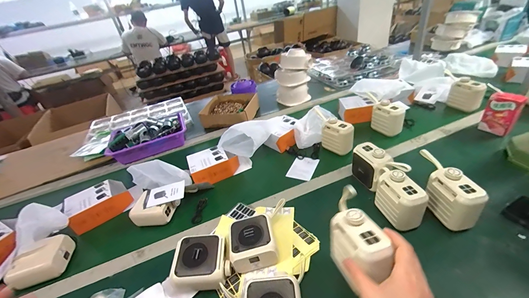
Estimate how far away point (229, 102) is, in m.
0.967
